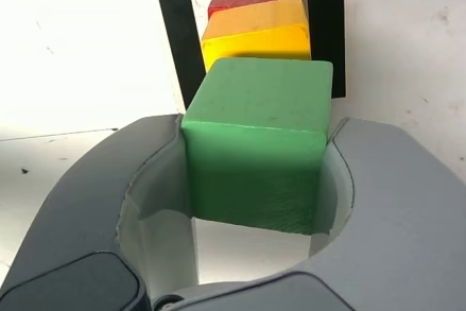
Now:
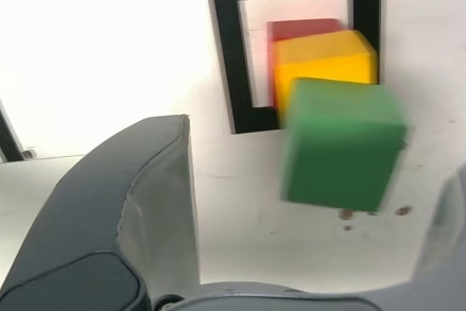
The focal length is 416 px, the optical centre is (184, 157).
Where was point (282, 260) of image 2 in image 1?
[249, 247]
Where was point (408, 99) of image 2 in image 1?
[375, 75]
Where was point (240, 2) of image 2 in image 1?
out of view
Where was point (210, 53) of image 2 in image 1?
[156, 25]
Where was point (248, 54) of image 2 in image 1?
[198, 26]
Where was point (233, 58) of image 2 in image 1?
[181, 31]
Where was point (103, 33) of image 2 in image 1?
[40, 4]
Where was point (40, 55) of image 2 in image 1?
out of view
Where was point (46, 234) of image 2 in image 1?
on the gripper
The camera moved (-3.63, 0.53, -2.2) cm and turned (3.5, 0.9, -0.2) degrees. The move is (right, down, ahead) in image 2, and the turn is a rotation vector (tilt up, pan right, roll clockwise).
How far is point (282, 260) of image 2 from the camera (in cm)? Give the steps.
Match in image 1: (249, 247)
Lens distortion: small
Without the rotation = (249, 247) rotated by (-3.5, -0.9, 0.2) degrees = (243, 274)
Shift in x = 243 - 282 = -39 px
Pixels from centre = 243 - 184 = 59 px
Depth = (focal length × move right - pixels from centre × move ahead) / shift = (416 × (-3.63) - 59 × (-2.2)) / (-39) = (-1510.08 - (-129.8)) / (-39) = -1380.28 / (-39) = 35.4 cm
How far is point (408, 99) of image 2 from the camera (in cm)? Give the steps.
Match in image 1: (375, 75)
Lens distortion: small
Without the rotation = (375, 75) rotated by (-3.5, -0.9, 0.2) degrees = (366, 102)
Shift in x = 366 - 408 = -42 px
Pixels from centre = 366 - 184 = 182 px
Depth = (focal length × move right - pixels from centre × move ahead) / shift = (416 × (-3.63) - 182 × (-2.2)) / (-42) = (-1510.08 - (-400.4)) / (-42) = -1109.68 / (-42) = 26.4 cm
